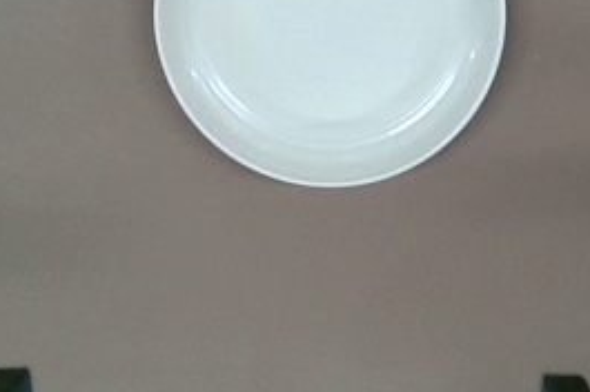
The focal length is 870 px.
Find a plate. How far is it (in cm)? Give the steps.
Pixel: (328, 14)
Edge pixels: (154, 14), (504, 14)
Apparent size = 504 - 154 = 350 px
Real size ≈ 19.8 cm
Depth = focal length · real size / apparent size = 870 · 19.8 / 350 = 49.2 cm
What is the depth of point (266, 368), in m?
0.569
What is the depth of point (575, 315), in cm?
55.6
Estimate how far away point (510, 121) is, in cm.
52.5
